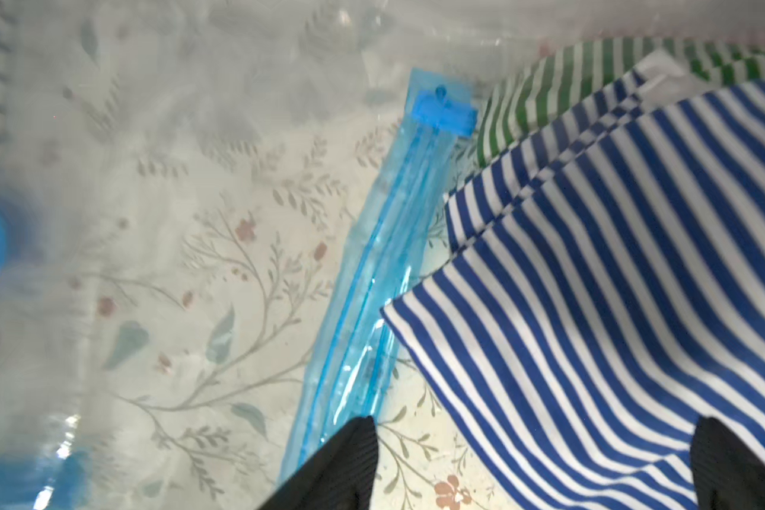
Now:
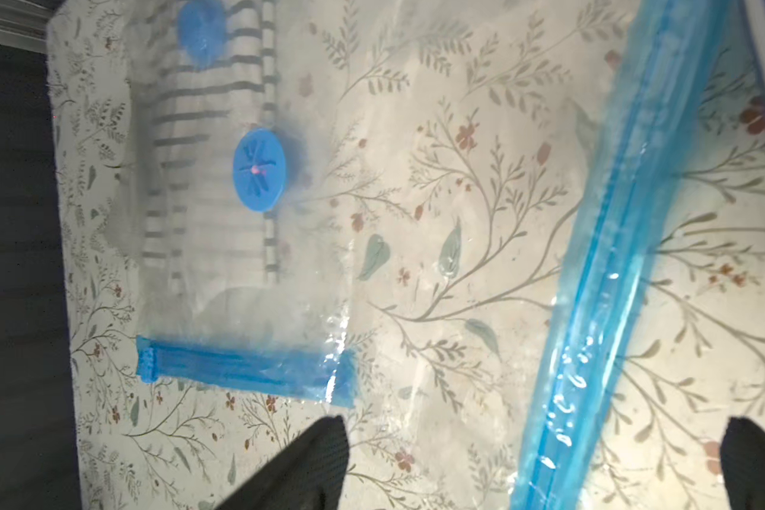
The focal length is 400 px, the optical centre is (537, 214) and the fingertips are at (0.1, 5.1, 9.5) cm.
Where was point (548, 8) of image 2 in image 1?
[331, 133]
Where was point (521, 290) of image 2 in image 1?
[292, 371]
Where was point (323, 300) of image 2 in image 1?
[45, 396]
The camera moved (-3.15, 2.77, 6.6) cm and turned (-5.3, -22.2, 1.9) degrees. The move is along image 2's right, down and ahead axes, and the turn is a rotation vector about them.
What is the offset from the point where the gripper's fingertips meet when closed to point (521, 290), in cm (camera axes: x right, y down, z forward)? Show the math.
Same point in image 1: (292, 371)
Lens distortion: small
Corrected for the turn = (292, 371) rotated by (5.3, 22.2, -1.9) degrees = (479, 316)
Shift in x = 479 - 521 = -42 px
Pixels from centre = 479 - 537 = -58 px
Depth = (focal length * move right - pixels from centre * move ahead) / shift = (400 * (-3.15) - (-58) * 6.6) / (-42) = (-1260 - (-382.8)) / (-42) = -877.2 / (-42) = 20.9 cm
Right of the camera: about -0.9 cm
Down from the camera: about 3.7 cm
Offset = (right, down, depth) - fingertips = (-0.9, 3.7, 20.9) - (0.1, 5.1, 9.5) = (-1.0, -1.4, 11.4) cm
Between the fingers? no
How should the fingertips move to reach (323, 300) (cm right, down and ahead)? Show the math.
Same point in image 1: (45, 396)
Lens distortion: small, but non-square pixels can throw off triangulation
Estimated depth: about 26.9 cm
Right of the camera: about -14.4 cm
Down from the camera: about 5.4 cm
Offset = (right, down, depth) - fingertips = (-14.4, 5.4, 26.9) - (0.1, 5.1, 9.5) = (-14.5, 0.3, 17.4) cm
Between the fingers? no
